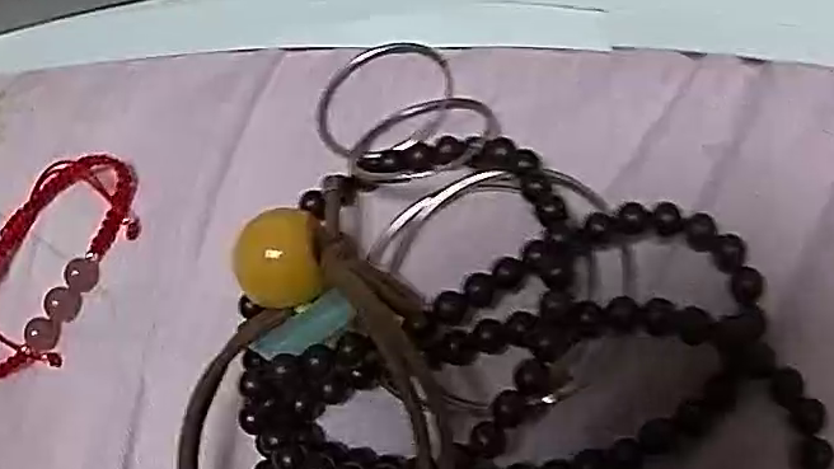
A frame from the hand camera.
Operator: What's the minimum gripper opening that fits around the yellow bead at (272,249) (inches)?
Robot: Roughly 0.6 inches.
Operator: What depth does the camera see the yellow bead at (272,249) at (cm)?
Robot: The depth is 13.3 centimetres.
